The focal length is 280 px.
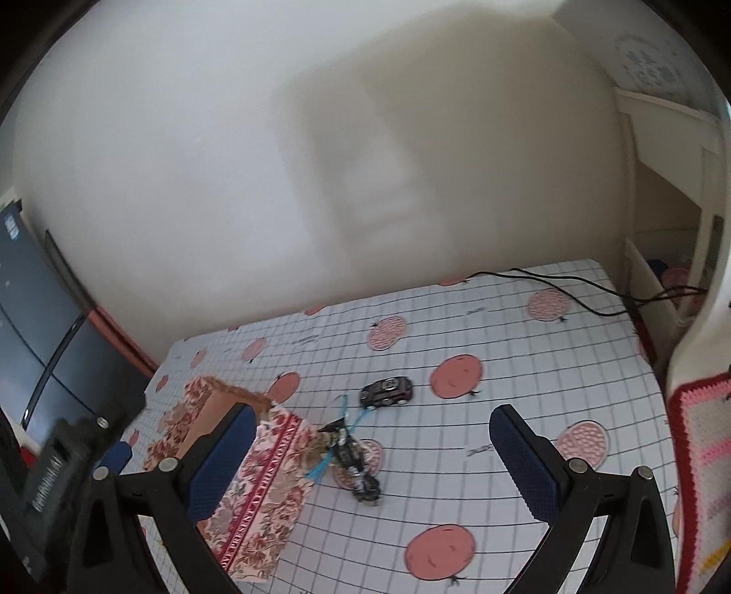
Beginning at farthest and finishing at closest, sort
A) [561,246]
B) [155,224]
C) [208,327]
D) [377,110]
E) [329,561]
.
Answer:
[208,327] → [155,224] → [561,246] → [377,110] → [329,561]

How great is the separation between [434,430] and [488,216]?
1.130 feet

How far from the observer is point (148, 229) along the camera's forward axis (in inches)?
23.34

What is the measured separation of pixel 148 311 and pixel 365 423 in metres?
1.09

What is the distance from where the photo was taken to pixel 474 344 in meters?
0.37

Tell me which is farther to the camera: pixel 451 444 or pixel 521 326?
pixel 521 326

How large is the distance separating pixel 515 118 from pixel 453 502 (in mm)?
498

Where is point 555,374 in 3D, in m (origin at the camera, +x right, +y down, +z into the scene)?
(0.223, 0.065, 0.281)

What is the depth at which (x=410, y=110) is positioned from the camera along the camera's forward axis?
0.33 metres

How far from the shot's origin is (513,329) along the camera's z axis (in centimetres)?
35.4

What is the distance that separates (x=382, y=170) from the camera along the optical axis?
1.339ft

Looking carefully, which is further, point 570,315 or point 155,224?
point 155,224

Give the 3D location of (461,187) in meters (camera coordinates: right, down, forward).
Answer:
(0.146, -0.213, 0.396)

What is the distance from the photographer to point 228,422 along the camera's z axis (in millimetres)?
84

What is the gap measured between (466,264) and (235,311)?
0.63 m

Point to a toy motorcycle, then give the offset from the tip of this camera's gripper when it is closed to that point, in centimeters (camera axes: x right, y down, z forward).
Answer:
(354, 459), offset (-1.8, 11.0, 14.1)

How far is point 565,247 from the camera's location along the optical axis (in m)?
0.40

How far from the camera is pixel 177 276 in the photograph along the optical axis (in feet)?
2.31
